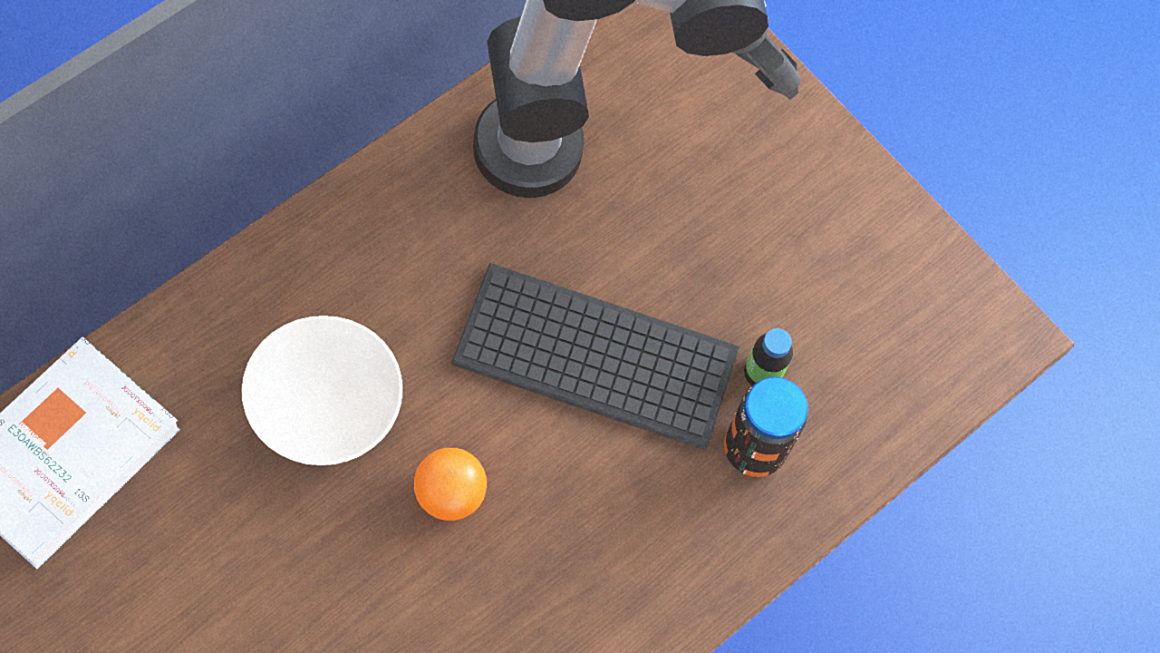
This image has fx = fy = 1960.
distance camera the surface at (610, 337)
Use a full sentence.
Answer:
The camera is separated from the surface at (610, 337) by 2.22m.
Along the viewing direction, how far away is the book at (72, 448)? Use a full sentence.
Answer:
The camera is separated from the book at (72, 448) by 2.09m.
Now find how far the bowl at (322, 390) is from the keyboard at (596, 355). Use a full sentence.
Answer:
Measured point to point, the keyboard at (596, 355) and the bowl at (322, 390) are 0.31m apart.
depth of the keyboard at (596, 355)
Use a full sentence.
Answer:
The keyboard at (596, 355) has a depth from the camera of 2.20m.
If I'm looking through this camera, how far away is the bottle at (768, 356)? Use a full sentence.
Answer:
The picture puts the bottle at (768, 356) at a depth of 2.16m.
